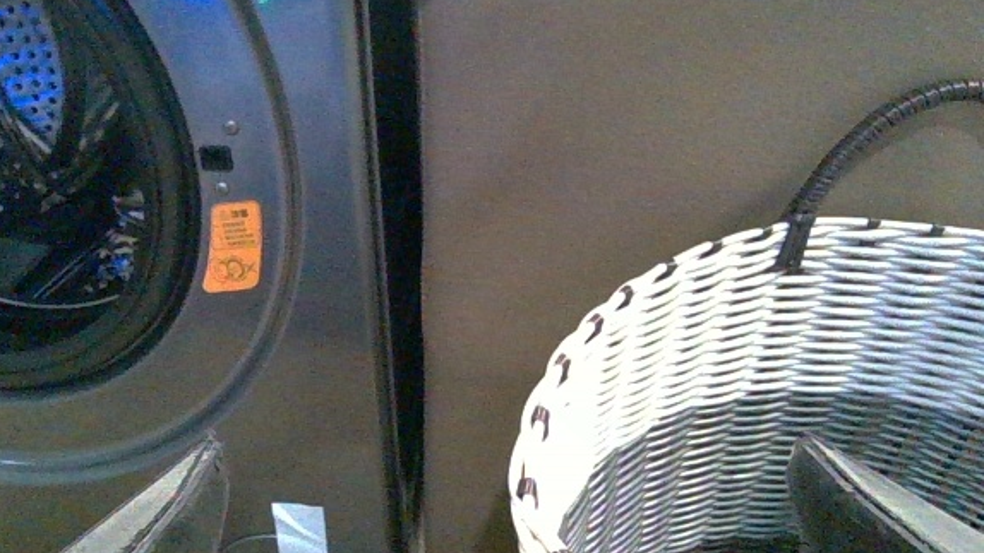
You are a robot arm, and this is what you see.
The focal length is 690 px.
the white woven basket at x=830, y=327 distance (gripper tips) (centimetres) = 39
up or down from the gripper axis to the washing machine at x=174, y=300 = down
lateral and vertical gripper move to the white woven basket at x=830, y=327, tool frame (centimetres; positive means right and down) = [23, 15]
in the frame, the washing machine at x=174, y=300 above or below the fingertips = above
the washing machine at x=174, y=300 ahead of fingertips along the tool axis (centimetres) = 31
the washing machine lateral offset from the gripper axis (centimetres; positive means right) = -18
